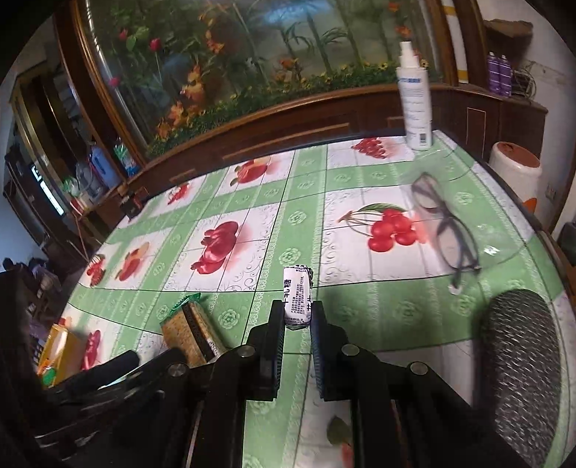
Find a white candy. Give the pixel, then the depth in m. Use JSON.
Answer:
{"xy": [297, 295], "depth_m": 0.111}

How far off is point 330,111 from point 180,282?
0.96 metres

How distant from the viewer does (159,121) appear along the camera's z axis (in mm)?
1074

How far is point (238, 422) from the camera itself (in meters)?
0.04

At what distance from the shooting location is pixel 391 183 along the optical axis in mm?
259

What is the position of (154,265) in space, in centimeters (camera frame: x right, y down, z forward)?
(-20.4, 4.5, 30.1)

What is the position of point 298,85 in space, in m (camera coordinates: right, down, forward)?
(0.045, -0.699, 0.901)

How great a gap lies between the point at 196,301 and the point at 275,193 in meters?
0.18

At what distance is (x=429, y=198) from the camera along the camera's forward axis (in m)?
0.20

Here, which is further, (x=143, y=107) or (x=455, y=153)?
(x=143, y=107)

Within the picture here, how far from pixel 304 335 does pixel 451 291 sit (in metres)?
0.12

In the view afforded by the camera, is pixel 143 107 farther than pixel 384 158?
Yes

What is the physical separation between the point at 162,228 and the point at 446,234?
1.428 feet

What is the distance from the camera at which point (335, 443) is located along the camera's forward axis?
9.4 centimetres

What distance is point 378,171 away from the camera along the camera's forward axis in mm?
284

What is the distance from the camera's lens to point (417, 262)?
17.1cm

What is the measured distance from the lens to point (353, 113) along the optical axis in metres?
0.91

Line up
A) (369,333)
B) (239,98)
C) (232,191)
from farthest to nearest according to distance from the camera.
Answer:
(239,98) → (232,191) → (369,333)
